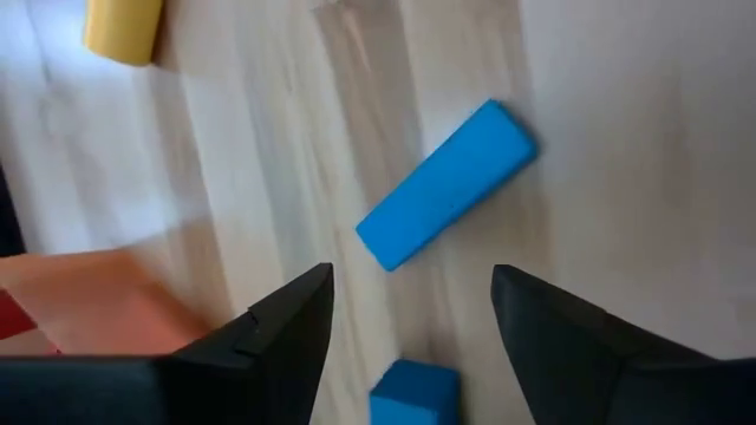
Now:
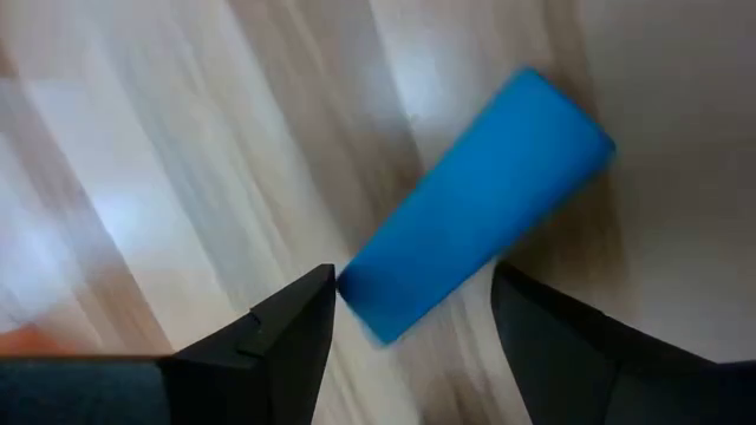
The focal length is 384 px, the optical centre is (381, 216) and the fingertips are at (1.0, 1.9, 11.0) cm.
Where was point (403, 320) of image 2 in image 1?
[396, 254]
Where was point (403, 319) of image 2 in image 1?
[396, 253]
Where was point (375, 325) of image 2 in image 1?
[379, 256]
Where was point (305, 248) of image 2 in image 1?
[340, 206]
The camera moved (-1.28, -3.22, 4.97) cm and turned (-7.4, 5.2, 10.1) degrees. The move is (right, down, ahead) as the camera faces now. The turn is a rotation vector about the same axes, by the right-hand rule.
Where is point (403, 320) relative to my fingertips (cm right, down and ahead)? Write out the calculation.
In image 1: (396, 254)
Lens distortion: small
Corrected for the turn = (396, 254) rotated by (7.4, -5.2, -10.1) degrees = (363, 204)
Parallax in y = 204 - 320 = -116 px
Pixels from centre = 204 - 216 = -12 px
Depth = (focal length * move down - pixels from centre * move ahead) / parallax = (384 * (-3.22) - (-12) * 4.97) / (-116) = (-1236.48 - (-59.64)) / (-116) = -1176.84 / (-116) = 10.1 cm
Right of the camera = (x - centre x) * depth / focal length = (403 - 381) * 10.1 / 384 = 0.6 cm
Down from the camera = (y - centre y) * depth / focal length = (320 - 216) * 10.1 / 384 = 2.7 cm
Offset = (right, down, depth) - fingertips = (0.6, 2.7, 10.1) - (1.0, 1.9, 11.0) = (-0.4, 0.8, -0.9) cm
Is that point where the fingertips would close? yes
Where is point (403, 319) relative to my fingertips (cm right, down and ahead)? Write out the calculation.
In image 1: (396, 253)
Lens distortion: small
Corrected for the turn = (396, 253) rotated by (7.4, -5.2, -10.1) degrees = (363, 203)
Parallax in y = 203 - 319 = -116 px
Pixels from centre = 203 - 216 = -13 px
Depth = (focal length * move down - pixels from centre * move ahead) / parallax = (384 * (-3.22) - (-13) * 4.97) / (-116) = (-1236.48 - (-64.61)) / (-116) = -1171.87 / (-116) = 10.1 cm
Right of the camera = (x - centre x) * depth / focal length = (403 - 381) * 10.1 / 384 = 0.6 cm
Down from the camera = (y - centre y) * depth / focal length = (319 - 216) * 10.1 / 384 = 2.7 cm
Offset = (right, down, depth) - fingertips = (0.6, 2.7, 10.1) - (1.0, 1.9, 11.0) = (-0.4, 0.8, -0.9) cm
Is that point where the fingertips would close? yes
